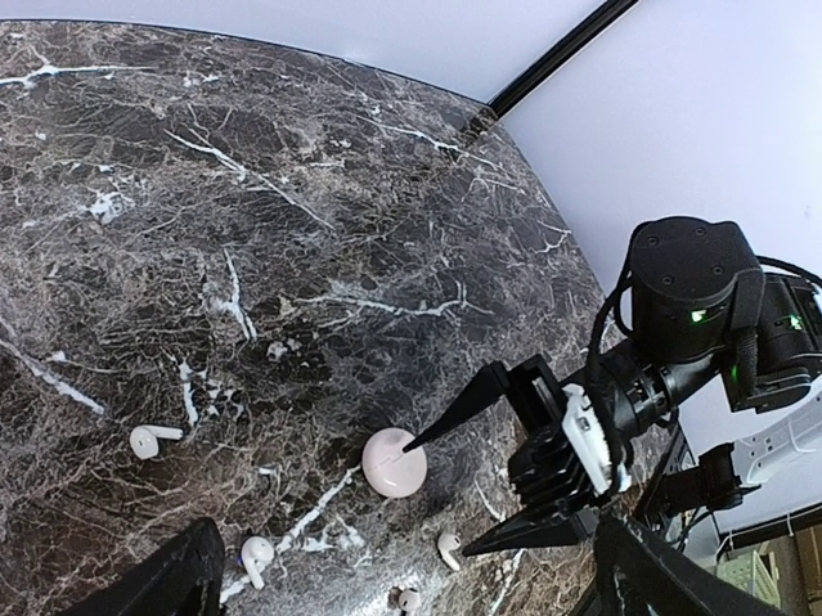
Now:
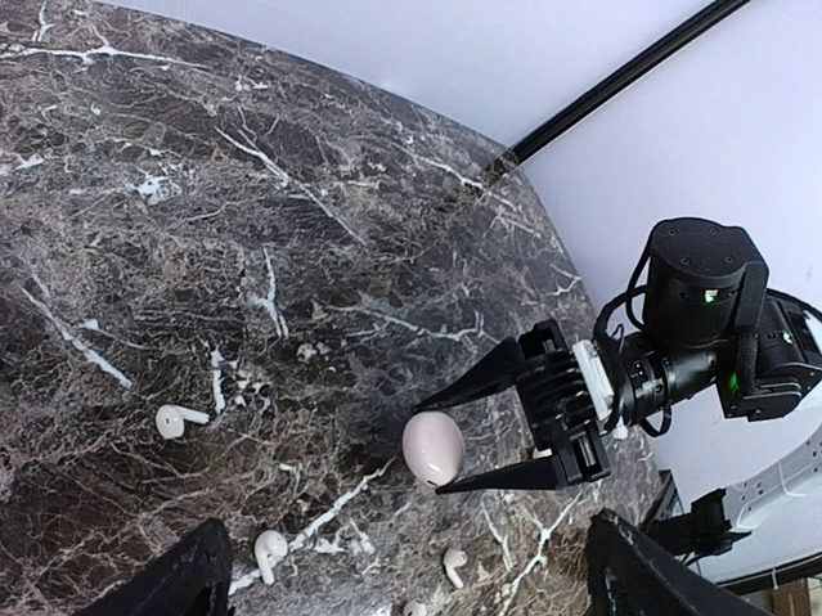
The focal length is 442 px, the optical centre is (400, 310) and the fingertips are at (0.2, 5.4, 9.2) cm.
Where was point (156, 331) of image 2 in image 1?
[122, 352]
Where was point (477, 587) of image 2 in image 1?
[476, 566]
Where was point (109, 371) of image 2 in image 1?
[81, 399]
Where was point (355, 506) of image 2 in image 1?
[340, 501]
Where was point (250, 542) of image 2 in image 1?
[236, 549]
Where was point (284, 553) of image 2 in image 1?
[272, 557]
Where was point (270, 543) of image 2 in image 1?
[255, 549]
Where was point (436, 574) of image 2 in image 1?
[431, 559]
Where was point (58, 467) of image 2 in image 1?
[45, 501]
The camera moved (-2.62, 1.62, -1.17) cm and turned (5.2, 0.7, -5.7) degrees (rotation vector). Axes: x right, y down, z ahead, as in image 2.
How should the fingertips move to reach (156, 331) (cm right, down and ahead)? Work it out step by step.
Same point in image 1: (122, 352)
Lens distortion: too large to triangulate
Estimated depth: about 23.0 cm
Right of the camera: about -14.2 cm
Down from the camera: about 1.2 cm
Offset = (right, down, depth) - fingertips = (-14.2, 1.2, 23.0) - (0.2, 5.4, 9.2) = (-14.4, -4.2, 13.8) cm
Between the fingers? no
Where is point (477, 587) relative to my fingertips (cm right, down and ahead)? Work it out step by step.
Same point in image 1: (476, 566)
Lens distortion: too large to triangulate
Estimated depth: about 29.7 cm
Right of the camera: about 6.1 cm
Down from the camera: about 21.7 cm
Offset = (right, down, depth) - fingertips = (6.1, 21.7, 29.7) - (0.2, 5.4, 9.2) = (5.9, 16.3, 20.5) cm
Between the fingers? no
